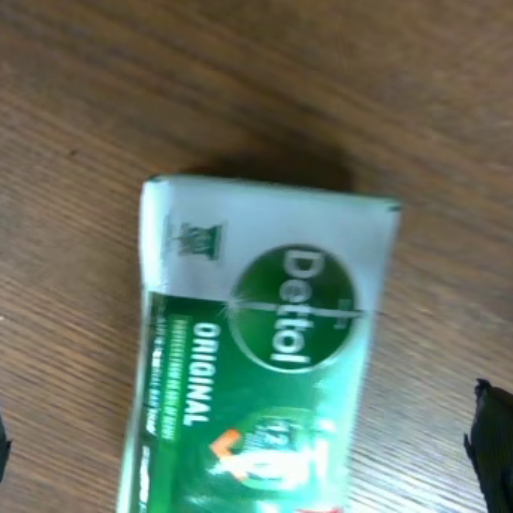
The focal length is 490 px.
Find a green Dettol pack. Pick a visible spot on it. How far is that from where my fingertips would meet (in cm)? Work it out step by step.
Where the fingertips would meet: pixel (237, 416), depth ≈ 9.5 cm
Green Dettol pack: pixel (265, 253), depth ≈ 10.4 cm
Ahead = object depth - fingertip depth = 10.4 - 9.5 = 0.9 cm
Right of the fingertips ≈ 0.6 cm
Down from the fingertips ≈ -3.2 cm
Straight-line distance = sqrt(ahead^2 + right^2 + down^2) = sqrt(0.9^2 + 0.6^2 + (-3.2)^2) = 3.4 cm
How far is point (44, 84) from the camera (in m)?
0.126
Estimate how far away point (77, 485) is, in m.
0.141
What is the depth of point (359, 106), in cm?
13.2
